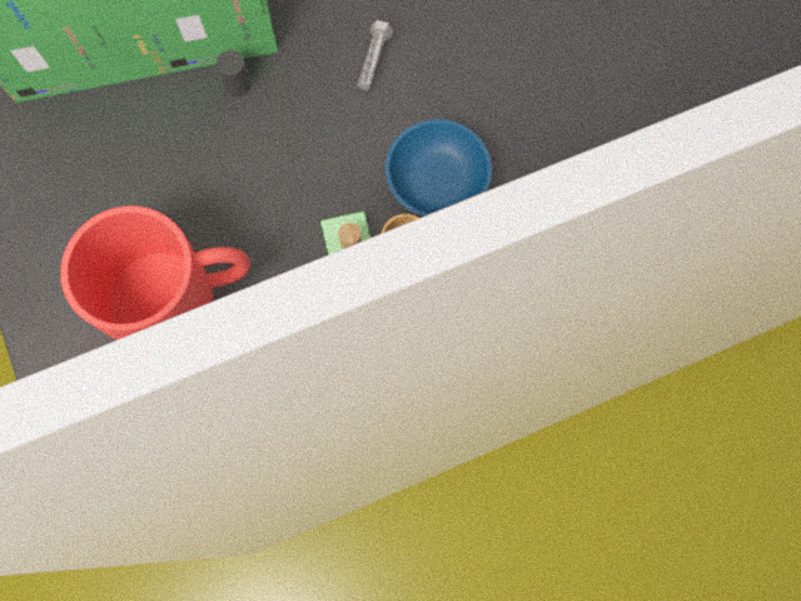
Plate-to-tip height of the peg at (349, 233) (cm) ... 1.8 centimeters
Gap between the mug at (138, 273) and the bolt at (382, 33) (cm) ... 17.4 centimeters
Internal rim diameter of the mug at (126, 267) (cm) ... 7.7 centimeters
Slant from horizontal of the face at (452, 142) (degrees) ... 49 deg
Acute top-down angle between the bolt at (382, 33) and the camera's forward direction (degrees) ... 15 deg
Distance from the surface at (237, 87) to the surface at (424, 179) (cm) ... 16.4 centimeters
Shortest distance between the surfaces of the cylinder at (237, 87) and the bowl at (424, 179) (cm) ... 12.8 centimeters
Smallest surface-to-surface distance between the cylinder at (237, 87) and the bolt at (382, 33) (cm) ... 8.6 centimeters
